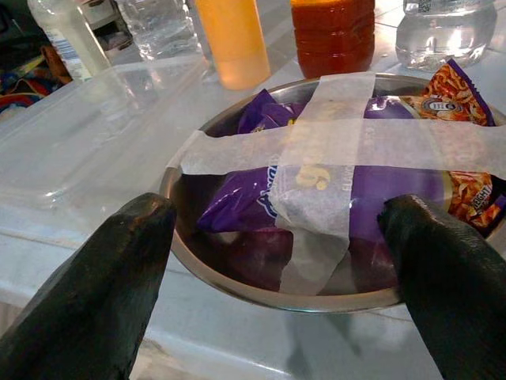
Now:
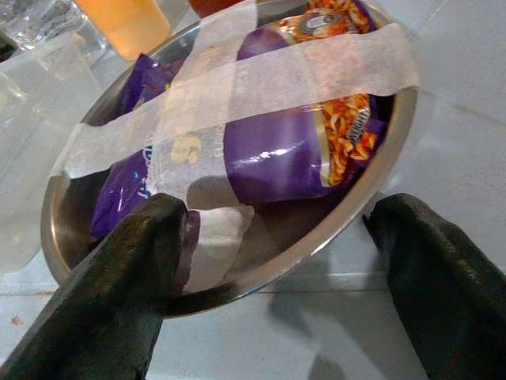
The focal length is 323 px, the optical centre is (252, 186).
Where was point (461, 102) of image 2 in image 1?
out of view
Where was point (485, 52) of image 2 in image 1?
out of view
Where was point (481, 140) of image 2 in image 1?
out of view
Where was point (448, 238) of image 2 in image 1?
on the gripper
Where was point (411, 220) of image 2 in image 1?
on the gripper
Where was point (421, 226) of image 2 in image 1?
on the gripper
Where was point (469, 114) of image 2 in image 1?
out of view
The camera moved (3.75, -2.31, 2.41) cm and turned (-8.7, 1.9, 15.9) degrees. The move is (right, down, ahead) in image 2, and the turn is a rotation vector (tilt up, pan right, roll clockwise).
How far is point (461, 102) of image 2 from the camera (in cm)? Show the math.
In image 1: out of view, so can't triangulate
Depth by eye ≈ 12.1 cm
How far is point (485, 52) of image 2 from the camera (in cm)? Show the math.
In image 1: out of view, so can't triangulate
Depth by eye ≈ 12.8 cm
